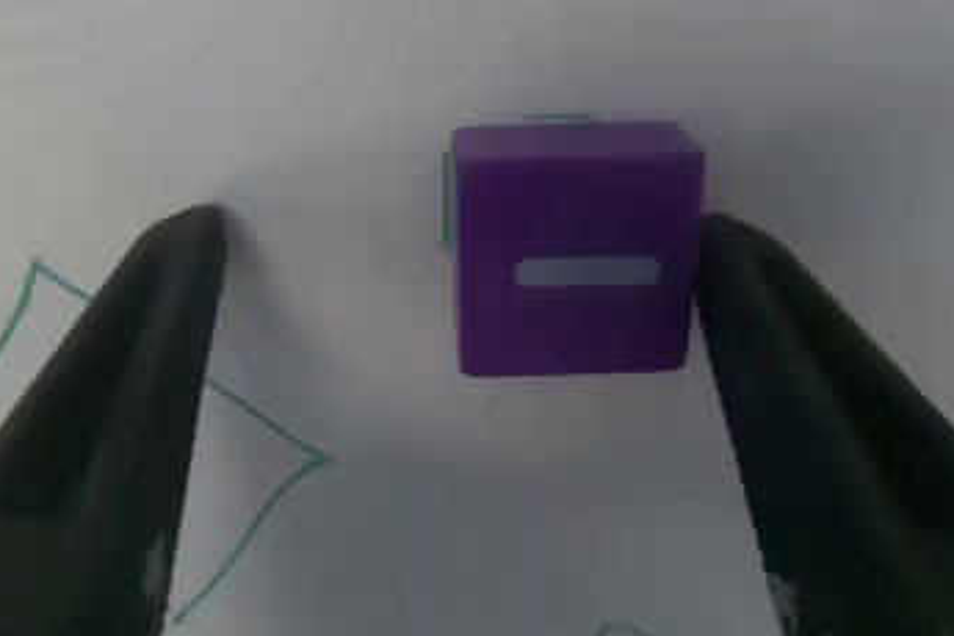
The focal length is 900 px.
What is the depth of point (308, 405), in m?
0.138
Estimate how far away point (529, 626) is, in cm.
15.5
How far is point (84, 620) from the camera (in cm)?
7.0
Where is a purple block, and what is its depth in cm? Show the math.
Location: (576, 194)
Endpoints: (457, 252), (698, 245)
Size in the image = √((698 − 457)² + (252 − 245)²) = 241 px
True size ≈ 2.9 cm
Distance from the camera = focal length × true size ÷ size in the image = 900 × 2.9 ÷ 241 = 10.8 cm
